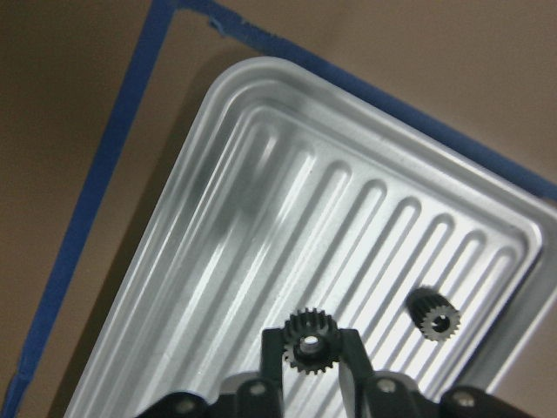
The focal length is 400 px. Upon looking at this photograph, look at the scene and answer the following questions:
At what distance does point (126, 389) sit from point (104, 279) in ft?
0.229

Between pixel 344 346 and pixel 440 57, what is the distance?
16.5 cm

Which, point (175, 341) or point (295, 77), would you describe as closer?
point (295, 77)

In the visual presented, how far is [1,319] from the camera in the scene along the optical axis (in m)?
0.224

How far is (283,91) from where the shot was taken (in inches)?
8.44

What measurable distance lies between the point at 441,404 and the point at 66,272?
0.655ft

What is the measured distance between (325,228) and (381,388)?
0.429 feet

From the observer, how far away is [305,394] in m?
0.257

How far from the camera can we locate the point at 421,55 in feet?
0.716

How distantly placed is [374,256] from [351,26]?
128 millimetres

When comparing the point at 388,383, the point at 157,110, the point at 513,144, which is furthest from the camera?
the point at 513,144

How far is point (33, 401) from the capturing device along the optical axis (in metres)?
0.235

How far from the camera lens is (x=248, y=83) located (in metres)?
0.211

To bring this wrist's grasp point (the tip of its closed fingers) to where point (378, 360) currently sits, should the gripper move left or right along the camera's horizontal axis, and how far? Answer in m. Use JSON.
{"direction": "right", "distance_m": 0.050}

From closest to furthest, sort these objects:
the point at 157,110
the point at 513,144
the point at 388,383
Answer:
the point at 388,383
the point at 157,110
the point at 513,144

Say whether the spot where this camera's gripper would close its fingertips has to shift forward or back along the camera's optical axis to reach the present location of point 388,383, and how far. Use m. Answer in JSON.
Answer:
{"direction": "back", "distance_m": 0.051}

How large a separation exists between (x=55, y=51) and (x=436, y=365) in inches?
11.16

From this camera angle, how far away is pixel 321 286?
0.791 feet

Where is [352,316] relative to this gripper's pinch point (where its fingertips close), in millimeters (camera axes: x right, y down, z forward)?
(32, 8, 87)

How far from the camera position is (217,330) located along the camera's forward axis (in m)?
0.240

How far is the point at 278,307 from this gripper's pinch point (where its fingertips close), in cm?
8.2

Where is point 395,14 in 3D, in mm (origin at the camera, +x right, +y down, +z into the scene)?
(60, -102, 212)

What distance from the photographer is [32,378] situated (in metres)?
0.233

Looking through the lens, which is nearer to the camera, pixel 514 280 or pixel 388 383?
pixel 388 383

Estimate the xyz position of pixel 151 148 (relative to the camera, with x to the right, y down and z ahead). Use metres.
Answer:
(-0.068, -0.032, 0.214)

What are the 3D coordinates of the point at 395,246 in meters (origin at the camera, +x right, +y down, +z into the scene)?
(0.068, 0.022, 0.240)

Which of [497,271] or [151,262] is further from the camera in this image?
[497,271]
